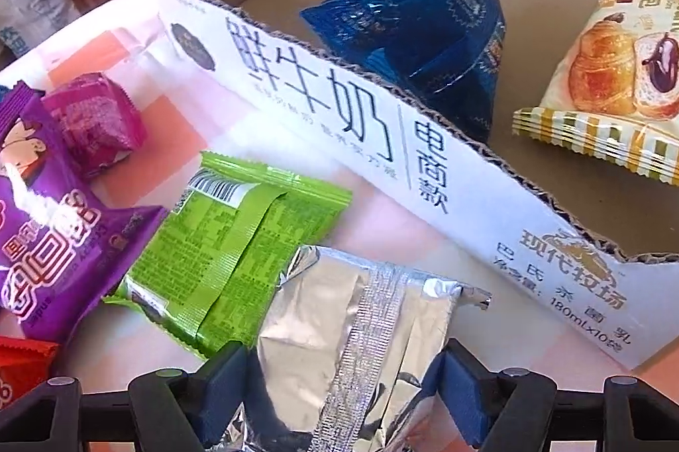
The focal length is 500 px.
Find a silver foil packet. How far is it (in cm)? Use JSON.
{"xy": [350, 339], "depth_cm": 12.9}
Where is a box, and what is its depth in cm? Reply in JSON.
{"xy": [648, 282], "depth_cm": 10.8}
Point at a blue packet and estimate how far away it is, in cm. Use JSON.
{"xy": [413, 14], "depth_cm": 14.0}
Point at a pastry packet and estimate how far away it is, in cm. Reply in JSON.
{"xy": [623, 100], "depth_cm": 16.2}
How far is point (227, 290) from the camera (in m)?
0.176
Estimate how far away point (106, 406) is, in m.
0.081
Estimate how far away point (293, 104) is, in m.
0.199
